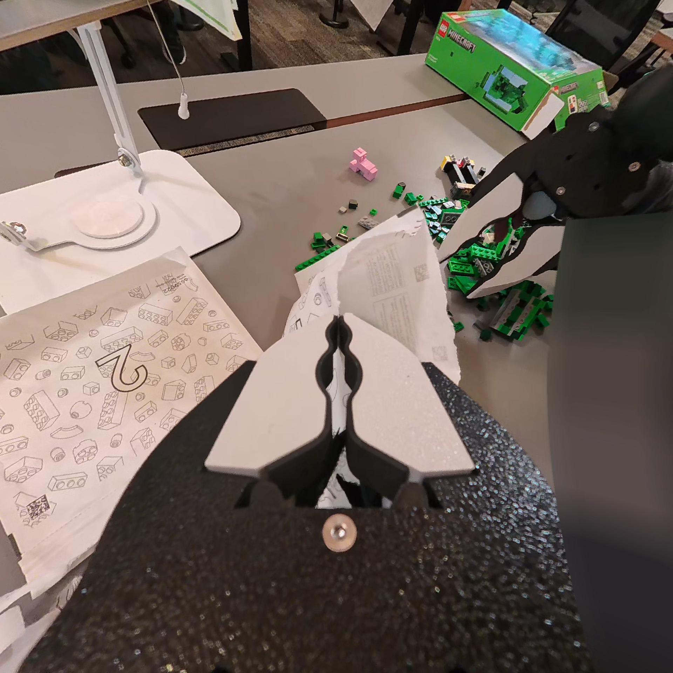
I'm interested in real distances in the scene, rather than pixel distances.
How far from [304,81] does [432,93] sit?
0.851ft

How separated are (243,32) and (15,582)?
7.325 feet

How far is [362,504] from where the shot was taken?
20.8 cm

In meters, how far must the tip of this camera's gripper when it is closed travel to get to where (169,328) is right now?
0.192

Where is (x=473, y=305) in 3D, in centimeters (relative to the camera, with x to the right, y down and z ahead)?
(16.5, -3.8, 34.2)

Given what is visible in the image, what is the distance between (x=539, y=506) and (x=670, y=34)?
213.7 cm

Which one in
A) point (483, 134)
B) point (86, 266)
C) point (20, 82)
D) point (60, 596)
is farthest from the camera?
point (20, 82)

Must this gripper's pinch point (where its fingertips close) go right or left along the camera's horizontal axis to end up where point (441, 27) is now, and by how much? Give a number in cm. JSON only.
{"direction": "right", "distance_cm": 20.6}

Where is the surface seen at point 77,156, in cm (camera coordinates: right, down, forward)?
(-30.5, -21.2, 33.3)

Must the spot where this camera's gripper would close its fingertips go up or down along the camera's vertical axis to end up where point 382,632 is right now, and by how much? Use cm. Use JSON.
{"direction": "down", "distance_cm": 5.0}

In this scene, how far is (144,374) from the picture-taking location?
0.239 m

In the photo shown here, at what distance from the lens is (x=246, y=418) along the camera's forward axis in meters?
0.075

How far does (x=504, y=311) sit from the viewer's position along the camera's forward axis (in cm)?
31.1

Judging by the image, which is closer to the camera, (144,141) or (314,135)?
(144,141)

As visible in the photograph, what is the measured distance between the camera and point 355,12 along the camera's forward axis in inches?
98.28

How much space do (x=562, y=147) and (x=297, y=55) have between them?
2.571 m

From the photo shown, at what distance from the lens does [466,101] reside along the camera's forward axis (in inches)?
22.44

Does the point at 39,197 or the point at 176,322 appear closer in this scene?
the point at 176,322

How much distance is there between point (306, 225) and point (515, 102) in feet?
1.670

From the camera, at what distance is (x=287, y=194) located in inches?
14.49

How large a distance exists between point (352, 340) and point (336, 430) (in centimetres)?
7.8

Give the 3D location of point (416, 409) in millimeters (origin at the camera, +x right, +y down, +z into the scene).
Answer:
(22, 20, 79)

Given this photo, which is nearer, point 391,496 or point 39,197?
point 391,496

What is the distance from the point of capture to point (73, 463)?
0.204 metres

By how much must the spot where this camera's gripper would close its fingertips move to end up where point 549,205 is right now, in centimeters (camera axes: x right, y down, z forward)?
(18.2, -10.3, 9.9)

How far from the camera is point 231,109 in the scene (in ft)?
1.396

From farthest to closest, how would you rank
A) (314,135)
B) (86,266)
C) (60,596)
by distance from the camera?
(314,135) → (86,266) → (60,596)
